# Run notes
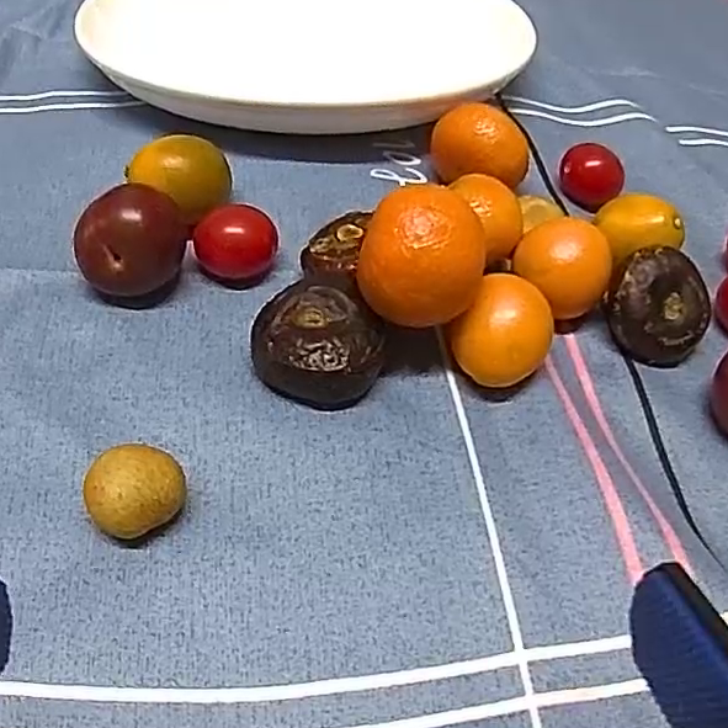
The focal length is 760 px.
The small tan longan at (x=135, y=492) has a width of 2.9 cm.
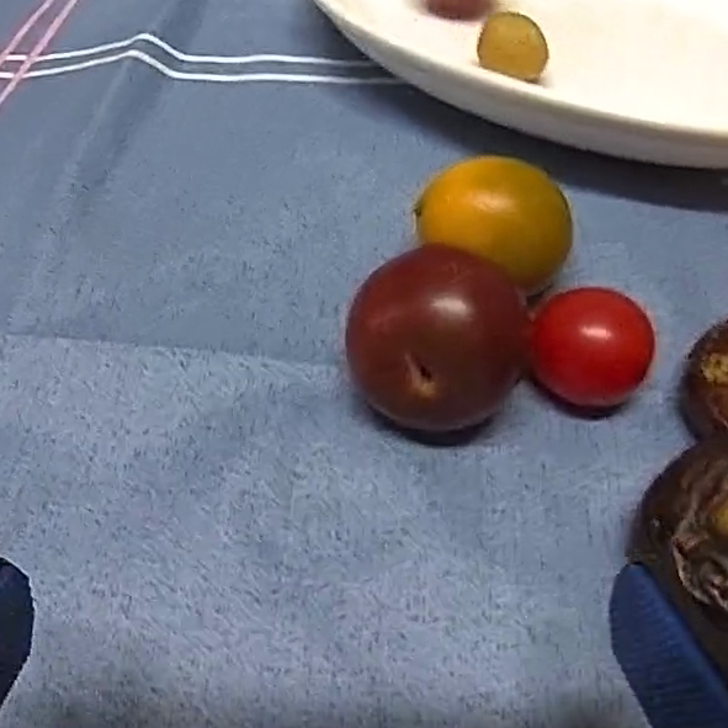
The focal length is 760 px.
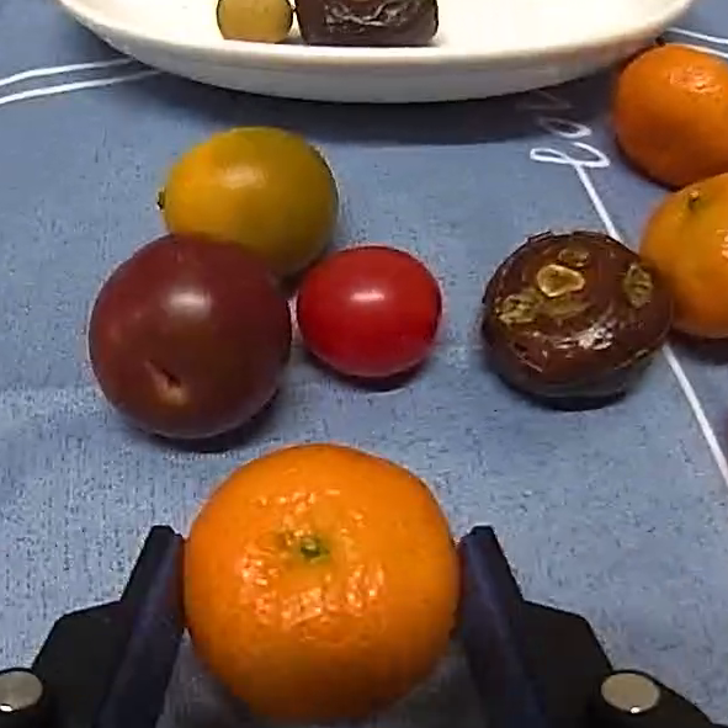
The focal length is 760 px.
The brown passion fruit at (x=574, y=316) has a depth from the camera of 15.2 cm.
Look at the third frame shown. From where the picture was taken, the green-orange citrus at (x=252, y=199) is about 16.4 cm away.
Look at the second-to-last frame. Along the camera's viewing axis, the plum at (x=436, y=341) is 15.3 cm out.
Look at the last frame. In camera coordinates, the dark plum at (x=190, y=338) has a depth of 13.9 cm.
